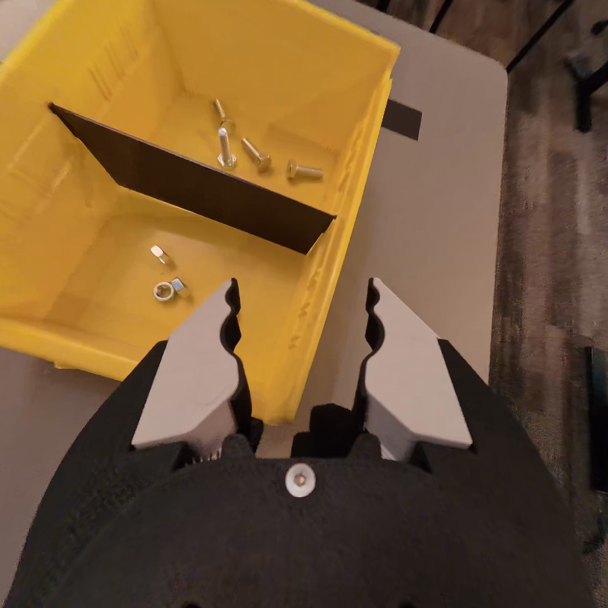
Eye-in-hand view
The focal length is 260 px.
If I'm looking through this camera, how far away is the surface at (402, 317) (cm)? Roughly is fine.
Roughly 10 centimetres
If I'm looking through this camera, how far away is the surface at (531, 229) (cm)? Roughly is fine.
Roughly 124 centimetres
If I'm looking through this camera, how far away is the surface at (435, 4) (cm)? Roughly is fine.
Roughly 149 centimetres
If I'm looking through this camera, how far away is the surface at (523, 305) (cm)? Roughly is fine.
Roughly 113 centimetres
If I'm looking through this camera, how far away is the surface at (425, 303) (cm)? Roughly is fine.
Roughly 27 centimetres
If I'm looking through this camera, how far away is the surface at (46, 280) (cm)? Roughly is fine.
Roughly 19 centimetres
